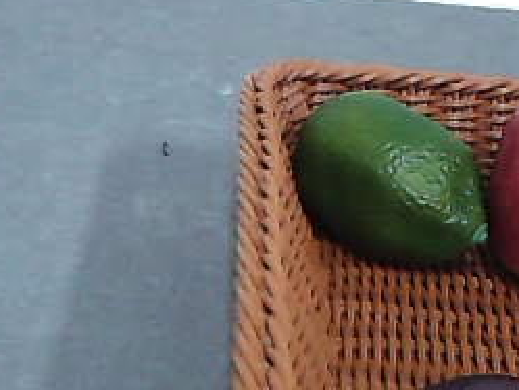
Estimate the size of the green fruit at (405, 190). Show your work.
Actual size ~ 8.0 cm
Edges: (299, 138), (486, 231)
Apparent size = sqrt((486 - 299)**2 + (231 - 138)**2) = 209 px
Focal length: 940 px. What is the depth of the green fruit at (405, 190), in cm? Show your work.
Depth = focal length * actual size / apparent size = 940 * 8.0 / 209 = 36.0 cm
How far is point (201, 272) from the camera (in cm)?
37.8
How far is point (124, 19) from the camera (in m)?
0.625
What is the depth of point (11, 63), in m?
0.540
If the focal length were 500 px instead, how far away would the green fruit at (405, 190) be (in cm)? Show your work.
Depth = focal length * actual size / apparent size = 500 * 8.0 / 209 = 19.1 cm
